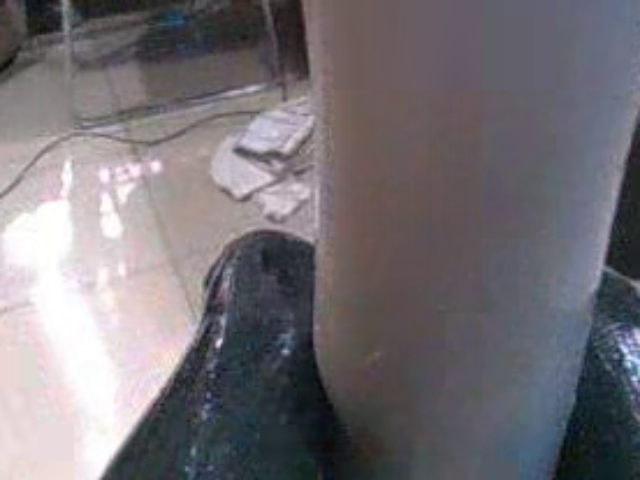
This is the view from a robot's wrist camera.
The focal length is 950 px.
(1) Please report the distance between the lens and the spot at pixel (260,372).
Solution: 6.6cm.
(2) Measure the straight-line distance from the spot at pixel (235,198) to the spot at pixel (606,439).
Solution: 148.1cm.
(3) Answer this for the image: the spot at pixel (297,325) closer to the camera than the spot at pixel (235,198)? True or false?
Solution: True.
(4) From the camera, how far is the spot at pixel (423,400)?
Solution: 6.3cm.
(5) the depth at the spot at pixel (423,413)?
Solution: 6.4cm.
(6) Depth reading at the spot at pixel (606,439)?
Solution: 6.5cm.
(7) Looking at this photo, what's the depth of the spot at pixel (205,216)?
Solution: 151.0cm.
